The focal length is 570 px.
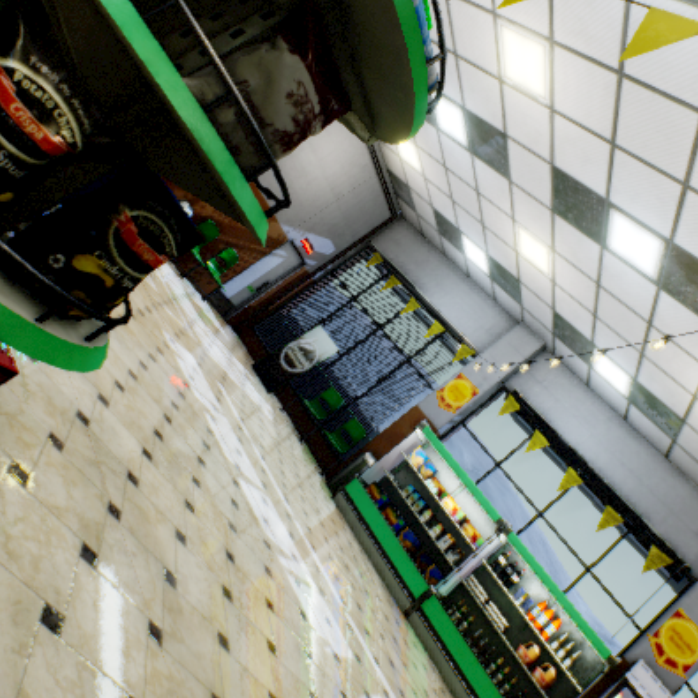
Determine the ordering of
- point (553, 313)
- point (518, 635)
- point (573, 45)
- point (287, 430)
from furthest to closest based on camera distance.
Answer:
point (287, 430) > point (553, 313) > point (518, 635) > point (573, 45)

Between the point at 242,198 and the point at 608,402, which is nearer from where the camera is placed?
the point at 242,198

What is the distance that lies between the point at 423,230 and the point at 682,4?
376 inches

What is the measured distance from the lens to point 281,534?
5660mm

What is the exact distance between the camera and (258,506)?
18.3ft

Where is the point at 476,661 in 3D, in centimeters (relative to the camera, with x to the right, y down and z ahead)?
(184, 429, 847)

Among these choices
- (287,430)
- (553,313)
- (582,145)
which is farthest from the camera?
(287,430)

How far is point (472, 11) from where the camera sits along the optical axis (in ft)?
19.8

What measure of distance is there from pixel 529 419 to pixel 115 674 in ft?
30.3

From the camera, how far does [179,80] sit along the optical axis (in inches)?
47.4

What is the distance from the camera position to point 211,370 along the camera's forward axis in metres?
7.82

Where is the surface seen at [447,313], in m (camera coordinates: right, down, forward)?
(2.23, -0.84, 12.38)

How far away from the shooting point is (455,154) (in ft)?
29.5

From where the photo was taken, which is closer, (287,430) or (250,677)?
(250,677)

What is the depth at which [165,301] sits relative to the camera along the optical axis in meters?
8.04

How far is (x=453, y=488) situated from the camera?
10.4m

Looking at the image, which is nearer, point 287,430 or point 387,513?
point 387,513

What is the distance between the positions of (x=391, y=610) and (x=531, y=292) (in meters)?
5.61

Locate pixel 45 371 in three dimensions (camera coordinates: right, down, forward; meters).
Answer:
(-1.64, 0.09, 3.30)

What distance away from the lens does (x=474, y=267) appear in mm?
11852

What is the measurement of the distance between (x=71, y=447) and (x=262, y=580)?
190 cm

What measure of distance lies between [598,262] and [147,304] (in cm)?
580

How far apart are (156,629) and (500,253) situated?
8.74 m
